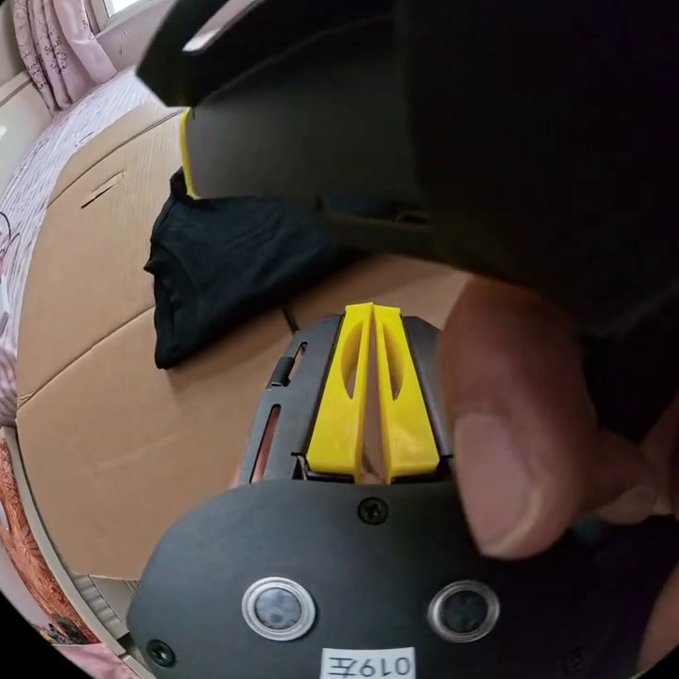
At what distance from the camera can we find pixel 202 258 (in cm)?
24.1

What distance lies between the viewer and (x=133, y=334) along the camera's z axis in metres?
0.24

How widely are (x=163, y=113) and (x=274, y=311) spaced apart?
644 millimetres

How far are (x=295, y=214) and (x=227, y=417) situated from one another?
198 mm

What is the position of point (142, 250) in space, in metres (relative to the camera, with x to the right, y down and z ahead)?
(-0.259, -0.105, 0.277)

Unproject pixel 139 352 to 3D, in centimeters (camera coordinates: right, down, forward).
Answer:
(-21.5, 2.0, 23.9)

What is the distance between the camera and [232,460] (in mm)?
211

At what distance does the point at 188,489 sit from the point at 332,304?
22.1 centimetres

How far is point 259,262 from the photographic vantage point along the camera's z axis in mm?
231

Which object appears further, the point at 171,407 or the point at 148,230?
the point at 148,230

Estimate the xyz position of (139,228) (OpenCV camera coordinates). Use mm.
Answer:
(-287, -144, 290)

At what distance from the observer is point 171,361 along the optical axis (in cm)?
22.8

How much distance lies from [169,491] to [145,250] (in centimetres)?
27.7

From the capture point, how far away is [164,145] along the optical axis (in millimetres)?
350

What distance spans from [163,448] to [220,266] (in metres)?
0.18

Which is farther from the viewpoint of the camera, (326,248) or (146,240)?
(146,240)

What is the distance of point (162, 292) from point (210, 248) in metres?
0.07

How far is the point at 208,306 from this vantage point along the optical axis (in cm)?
22.8

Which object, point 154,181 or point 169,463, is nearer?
point 169,463

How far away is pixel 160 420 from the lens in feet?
0.72

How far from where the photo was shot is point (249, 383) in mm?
226
